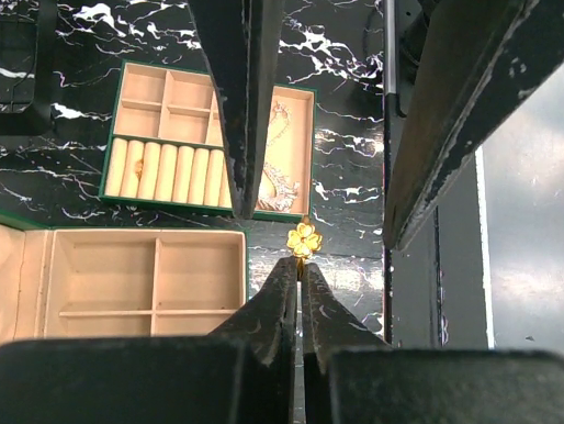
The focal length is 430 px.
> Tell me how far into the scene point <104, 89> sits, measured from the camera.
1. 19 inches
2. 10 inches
1.
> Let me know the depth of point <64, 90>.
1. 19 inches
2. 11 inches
1.
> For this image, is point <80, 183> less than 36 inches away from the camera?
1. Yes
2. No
1.
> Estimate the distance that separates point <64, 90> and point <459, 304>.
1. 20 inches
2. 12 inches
1.
